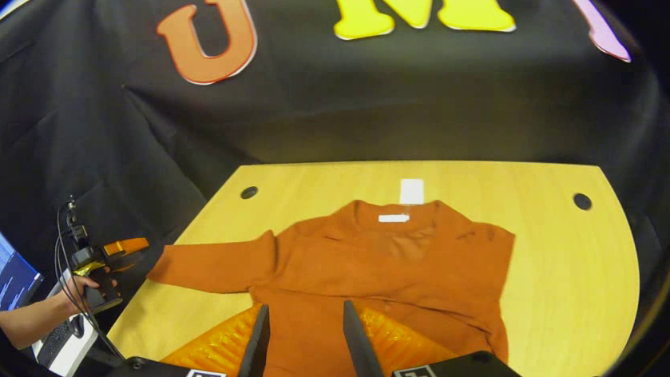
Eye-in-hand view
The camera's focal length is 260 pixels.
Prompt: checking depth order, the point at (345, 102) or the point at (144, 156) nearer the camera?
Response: the point at (345, 102)

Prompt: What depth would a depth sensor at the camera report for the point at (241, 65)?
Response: 51.5 cm

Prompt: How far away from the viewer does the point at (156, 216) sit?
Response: 82.1 cm

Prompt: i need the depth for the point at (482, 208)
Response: 45.7 cm

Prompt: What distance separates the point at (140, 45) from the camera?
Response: 46.0 cm

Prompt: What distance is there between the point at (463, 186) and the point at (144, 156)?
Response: 99.5 cm

